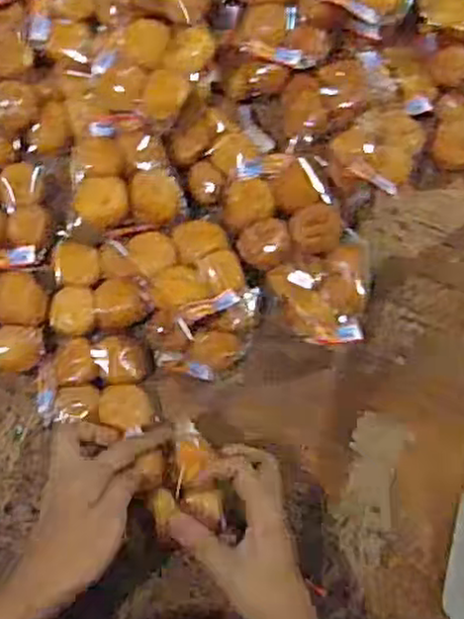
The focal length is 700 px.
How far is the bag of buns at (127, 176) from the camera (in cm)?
64.8
